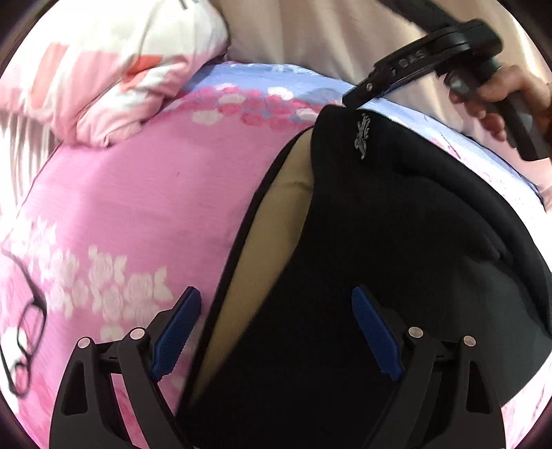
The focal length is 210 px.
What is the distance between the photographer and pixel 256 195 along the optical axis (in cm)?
15.2

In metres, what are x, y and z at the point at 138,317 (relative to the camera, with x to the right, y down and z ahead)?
(-0.085, 0.053, 0.102)

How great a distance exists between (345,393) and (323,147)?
7.31 inches

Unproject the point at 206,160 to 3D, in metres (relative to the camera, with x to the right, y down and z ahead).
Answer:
(-0.064, -0.064, 0.178)

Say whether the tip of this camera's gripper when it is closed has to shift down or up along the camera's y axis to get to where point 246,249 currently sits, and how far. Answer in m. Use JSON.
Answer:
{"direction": "up", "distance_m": 0.024}

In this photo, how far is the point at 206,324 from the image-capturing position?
104 millimetres

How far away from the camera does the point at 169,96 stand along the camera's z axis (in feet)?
0.786

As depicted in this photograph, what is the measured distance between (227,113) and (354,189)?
179 mm

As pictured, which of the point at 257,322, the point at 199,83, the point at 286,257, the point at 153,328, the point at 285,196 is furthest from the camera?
the point at 199,83

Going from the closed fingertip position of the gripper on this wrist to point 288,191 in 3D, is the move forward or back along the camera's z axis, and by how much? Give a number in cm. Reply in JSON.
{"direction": "forward", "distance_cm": 2.6}

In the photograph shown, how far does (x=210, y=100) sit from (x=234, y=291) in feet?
0.867

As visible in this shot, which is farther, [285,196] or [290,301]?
[285,196]

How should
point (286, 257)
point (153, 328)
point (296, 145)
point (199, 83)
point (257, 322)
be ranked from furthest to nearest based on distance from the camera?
point (199, 83), point (296, 145), point (286, 257), point (257, 322), point (153, 328)

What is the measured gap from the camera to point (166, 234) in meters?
0.135

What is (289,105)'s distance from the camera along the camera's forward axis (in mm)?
253

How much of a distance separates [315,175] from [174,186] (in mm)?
116

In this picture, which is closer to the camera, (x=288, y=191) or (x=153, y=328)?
(x=153, y=328)

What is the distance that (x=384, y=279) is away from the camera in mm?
122

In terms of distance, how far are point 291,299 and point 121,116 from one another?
27.7 centimetres

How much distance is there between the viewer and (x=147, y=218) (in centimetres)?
14.0

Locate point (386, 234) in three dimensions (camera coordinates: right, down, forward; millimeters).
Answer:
(77, 2, 137)

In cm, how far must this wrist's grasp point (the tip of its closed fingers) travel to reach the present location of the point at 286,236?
3.3

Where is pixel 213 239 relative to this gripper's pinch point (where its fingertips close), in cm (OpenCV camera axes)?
(-4.3, -3.0, 0.6)

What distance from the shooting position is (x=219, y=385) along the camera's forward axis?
86 mm

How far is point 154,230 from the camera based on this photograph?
0.445ft

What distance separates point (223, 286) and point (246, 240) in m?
0.032

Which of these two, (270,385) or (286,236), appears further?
(286,236)
